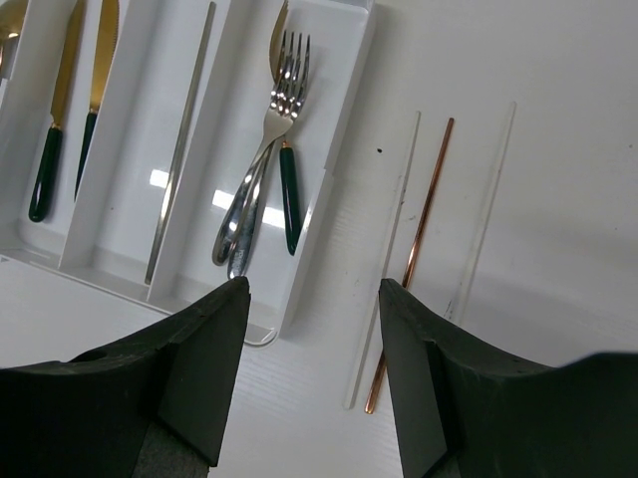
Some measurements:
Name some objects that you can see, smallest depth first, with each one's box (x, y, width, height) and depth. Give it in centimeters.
- green handled knife: [270, 0, 32, 256], 29.3 cm
- copper metal straw: [365, 118, 90, 296], 29.8 cm
- silver fork: [212, 31, 98, 248], 30.7 cm
- green handled knife: [75, 0, 45, 196], 32.5 cm
- green handled knife: [29, 0, 57, 222], 32.9 cm
- white cutlery tray: [0, 0, 374, 346], 32.9 cm

